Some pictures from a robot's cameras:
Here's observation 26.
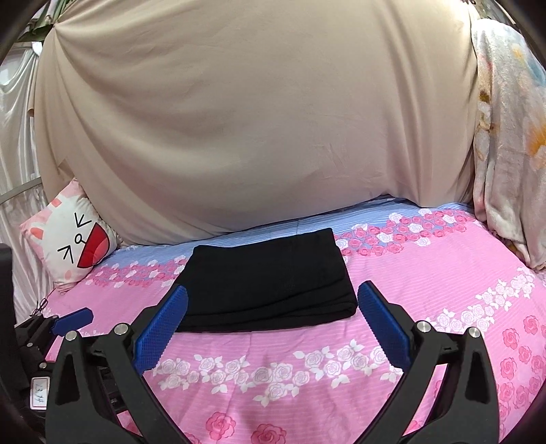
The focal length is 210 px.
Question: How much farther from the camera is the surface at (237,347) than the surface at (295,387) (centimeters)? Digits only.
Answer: 7.1

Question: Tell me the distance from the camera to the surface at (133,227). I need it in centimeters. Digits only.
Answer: 59.2

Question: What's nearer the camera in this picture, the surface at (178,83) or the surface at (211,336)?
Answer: surface at (211,336)

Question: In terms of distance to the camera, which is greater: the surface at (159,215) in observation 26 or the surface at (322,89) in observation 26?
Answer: surface at (159,215) in observation 26

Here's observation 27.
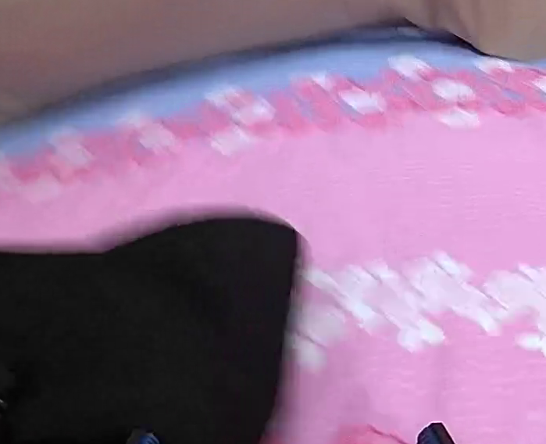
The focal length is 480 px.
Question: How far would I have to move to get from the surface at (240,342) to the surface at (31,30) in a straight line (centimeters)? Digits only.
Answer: 42.1

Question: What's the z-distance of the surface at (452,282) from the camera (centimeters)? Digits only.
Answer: 24.1

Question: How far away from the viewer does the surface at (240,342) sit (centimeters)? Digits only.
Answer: 20.5

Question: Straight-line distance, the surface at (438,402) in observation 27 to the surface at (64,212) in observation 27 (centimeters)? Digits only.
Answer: 31.6

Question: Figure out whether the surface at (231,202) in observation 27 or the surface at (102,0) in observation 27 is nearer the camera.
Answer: surface at (231,202) in observation 27

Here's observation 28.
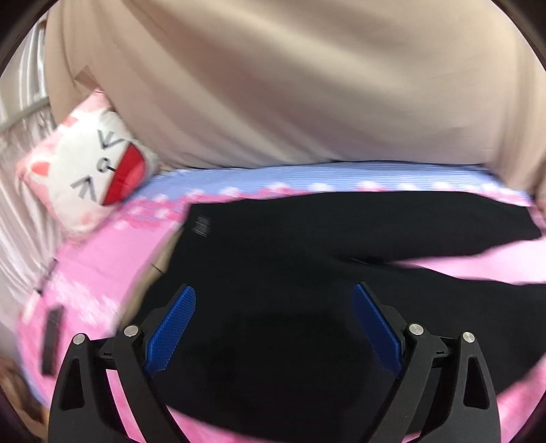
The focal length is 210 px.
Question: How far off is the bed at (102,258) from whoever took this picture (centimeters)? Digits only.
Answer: 34.1

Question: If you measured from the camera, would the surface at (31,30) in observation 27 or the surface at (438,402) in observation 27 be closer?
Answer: surface at (438,402) in observation 27

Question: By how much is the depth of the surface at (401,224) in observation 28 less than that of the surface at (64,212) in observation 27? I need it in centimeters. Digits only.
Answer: 8.8

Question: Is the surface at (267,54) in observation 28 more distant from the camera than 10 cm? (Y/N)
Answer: Y

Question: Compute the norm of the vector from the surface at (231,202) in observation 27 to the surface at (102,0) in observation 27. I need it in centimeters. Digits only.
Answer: 26.3

